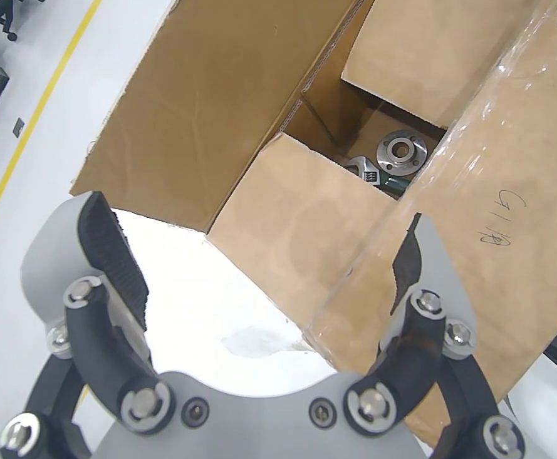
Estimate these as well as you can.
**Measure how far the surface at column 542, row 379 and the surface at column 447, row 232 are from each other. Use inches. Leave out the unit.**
21.3

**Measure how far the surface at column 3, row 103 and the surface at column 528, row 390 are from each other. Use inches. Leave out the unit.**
118.4

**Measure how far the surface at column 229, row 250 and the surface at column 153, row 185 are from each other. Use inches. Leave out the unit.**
3.4

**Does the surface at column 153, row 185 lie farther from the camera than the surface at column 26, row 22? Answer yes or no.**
No.

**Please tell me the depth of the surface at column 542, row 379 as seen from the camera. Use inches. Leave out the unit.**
20.7

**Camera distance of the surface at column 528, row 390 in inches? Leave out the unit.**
21.2

